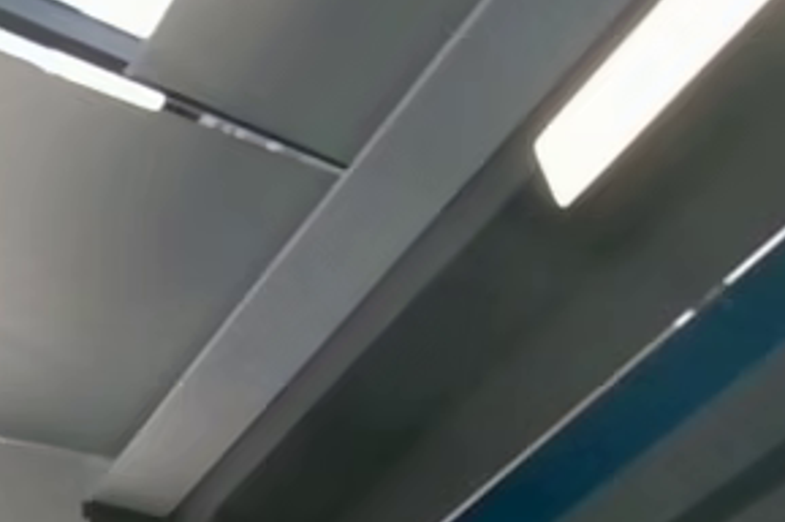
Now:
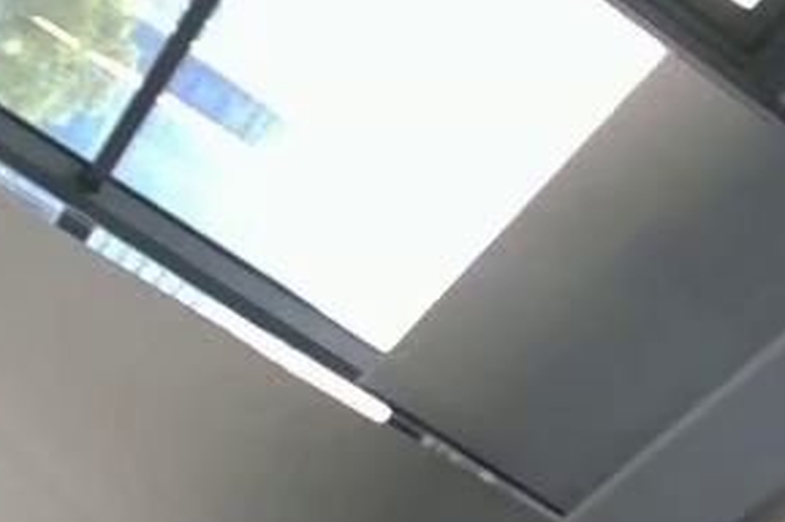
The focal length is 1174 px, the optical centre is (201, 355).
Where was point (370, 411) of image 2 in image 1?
[144, 101]
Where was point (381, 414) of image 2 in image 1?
[155, 102]
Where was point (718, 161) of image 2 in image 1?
out of view
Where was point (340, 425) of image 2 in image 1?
[119, 123]
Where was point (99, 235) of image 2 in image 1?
out of view
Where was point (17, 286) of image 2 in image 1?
out of view
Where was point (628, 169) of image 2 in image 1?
out of view
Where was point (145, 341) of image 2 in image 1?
out of view
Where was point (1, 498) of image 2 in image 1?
out of view
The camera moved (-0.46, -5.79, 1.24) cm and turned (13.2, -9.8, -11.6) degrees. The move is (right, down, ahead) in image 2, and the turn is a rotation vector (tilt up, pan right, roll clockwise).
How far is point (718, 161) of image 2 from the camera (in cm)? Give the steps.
In image 1: out of view, so can't triangulate
Depth ≈ 249.3 cm
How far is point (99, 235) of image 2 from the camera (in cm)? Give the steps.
In image 1: out of view, so can't triangulate
Depth ≈ 312.8 cm
